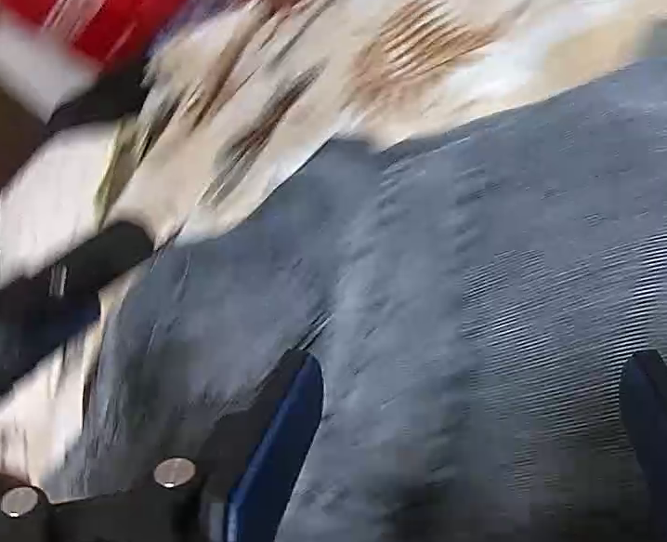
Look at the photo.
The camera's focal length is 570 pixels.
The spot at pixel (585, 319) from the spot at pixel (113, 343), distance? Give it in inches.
roughly 13.8 inches
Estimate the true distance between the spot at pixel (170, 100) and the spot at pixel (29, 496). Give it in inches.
roughly 31.4 inches
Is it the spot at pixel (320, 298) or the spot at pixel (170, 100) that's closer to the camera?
the spot at pixel (320, 298)
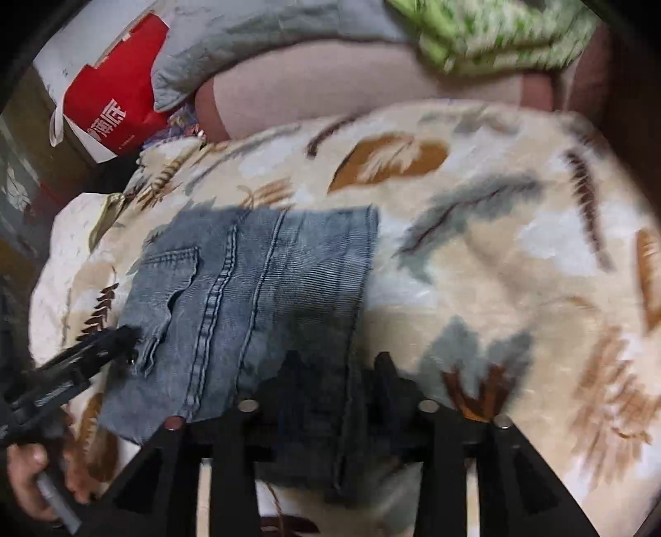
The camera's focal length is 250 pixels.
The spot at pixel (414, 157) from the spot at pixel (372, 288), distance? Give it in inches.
roughly 7.5 inches
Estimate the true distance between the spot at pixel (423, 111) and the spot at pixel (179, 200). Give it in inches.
roughly 17.1 inches
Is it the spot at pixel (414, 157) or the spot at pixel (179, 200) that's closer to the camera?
the spot at pixel (414, 157)
